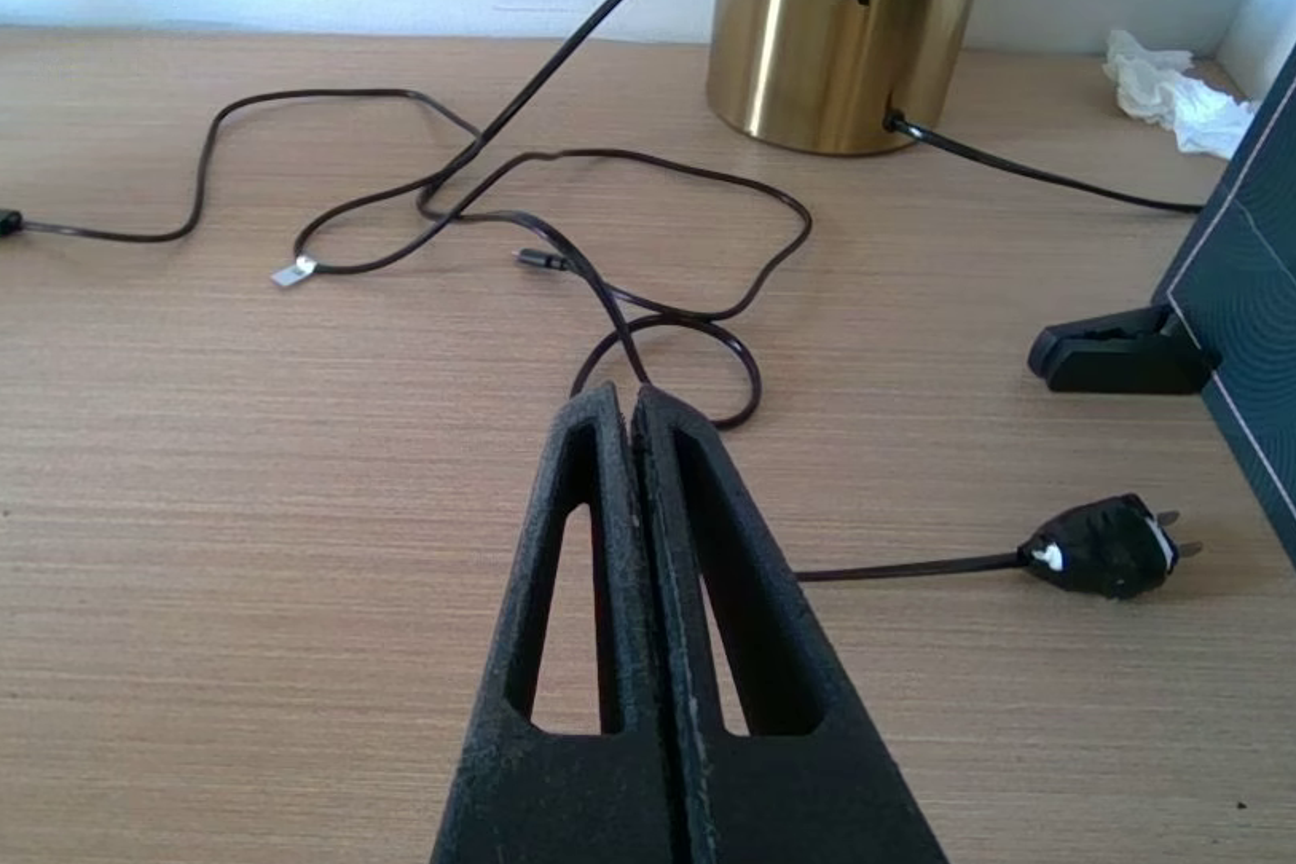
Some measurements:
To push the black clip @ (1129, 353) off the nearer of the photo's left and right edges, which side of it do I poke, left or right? left
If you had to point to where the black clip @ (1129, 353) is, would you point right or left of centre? right
